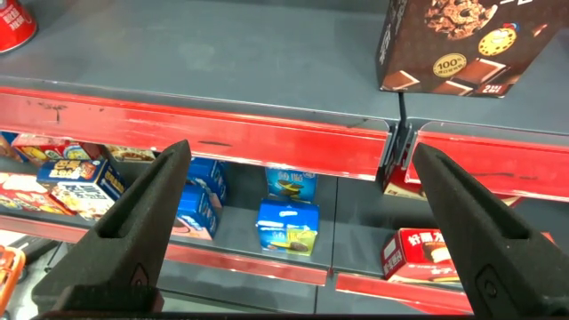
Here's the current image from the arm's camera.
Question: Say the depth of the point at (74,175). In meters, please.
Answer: 0.458 meters

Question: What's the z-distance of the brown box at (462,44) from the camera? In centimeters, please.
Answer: 18.1 centimeters

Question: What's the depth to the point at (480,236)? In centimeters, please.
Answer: 8.1 centimeters

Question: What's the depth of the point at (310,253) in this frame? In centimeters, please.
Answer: 52.1 centimeters

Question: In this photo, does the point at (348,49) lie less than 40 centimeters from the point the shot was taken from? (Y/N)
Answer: Y

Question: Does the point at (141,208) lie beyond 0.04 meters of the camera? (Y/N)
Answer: Y

